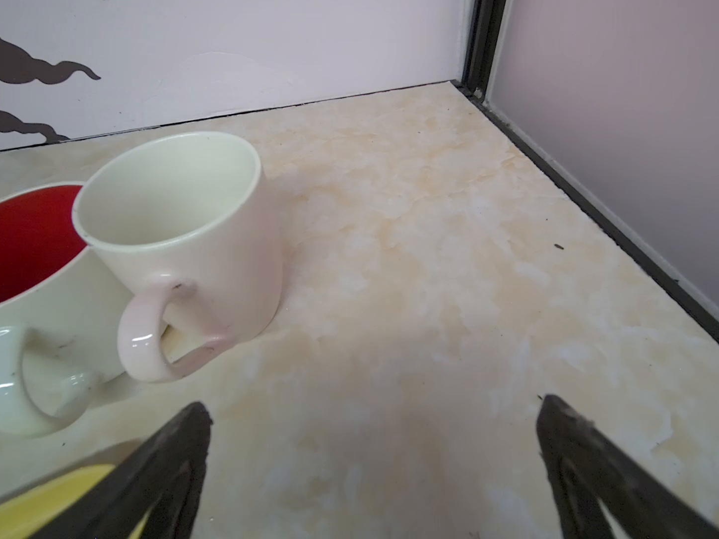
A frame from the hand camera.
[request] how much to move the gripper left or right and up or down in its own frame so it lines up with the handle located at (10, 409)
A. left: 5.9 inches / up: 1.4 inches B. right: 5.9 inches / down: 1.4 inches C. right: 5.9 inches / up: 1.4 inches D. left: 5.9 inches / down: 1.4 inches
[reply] D. left: 5.9 inches / down: 1.4 inches
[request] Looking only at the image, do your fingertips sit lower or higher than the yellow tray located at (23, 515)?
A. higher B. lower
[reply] A. higher
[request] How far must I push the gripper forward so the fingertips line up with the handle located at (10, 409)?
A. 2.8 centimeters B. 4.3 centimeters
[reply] A. 2.8 centimeters
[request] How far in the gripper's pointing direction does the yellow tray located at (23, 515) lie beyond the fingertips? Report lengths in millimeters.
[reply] 18 millimeters
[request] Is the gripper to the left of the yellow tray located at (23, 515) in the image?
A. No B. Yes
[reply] A. No
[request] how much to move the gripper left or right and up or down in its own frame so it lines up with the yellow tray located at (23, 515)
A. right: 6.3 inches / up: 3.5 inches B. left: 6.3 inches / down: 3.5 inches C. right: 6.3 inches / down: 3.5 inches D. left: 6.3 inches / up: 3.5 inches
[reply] B. left: 6.3 inches / down: 3.5 inches
